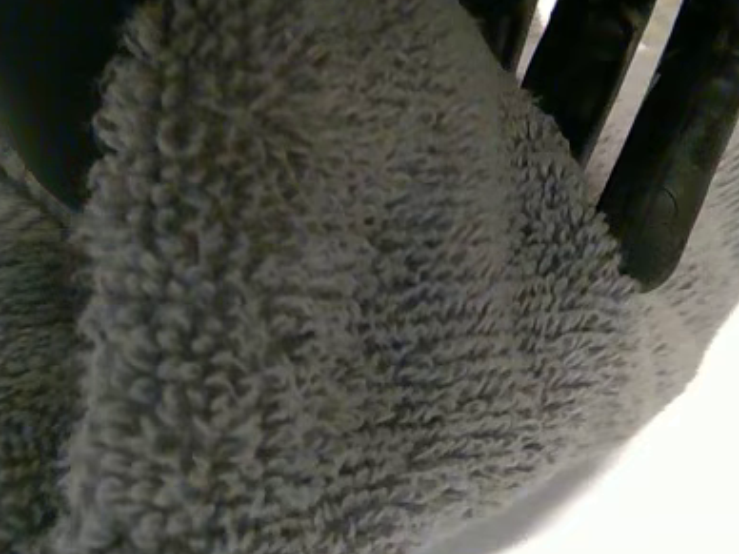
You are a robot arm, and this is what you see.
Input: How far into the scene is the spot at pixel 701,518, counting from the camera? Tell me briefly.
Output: 18.9cm, roughly.
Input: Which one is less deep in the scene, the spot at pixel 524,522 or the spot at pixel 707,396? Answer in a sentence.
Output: The spot at pixel 524,522 is in front.
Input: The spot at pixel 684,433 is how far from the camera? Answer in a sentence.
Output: Its depth is about 21.5cm.
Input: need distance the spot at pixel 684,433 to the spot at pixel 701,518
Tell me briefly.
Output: 3.1cm
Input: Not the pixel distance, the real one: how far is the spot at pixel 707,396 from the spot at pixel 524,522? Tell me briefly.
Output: 11.5cm or so.
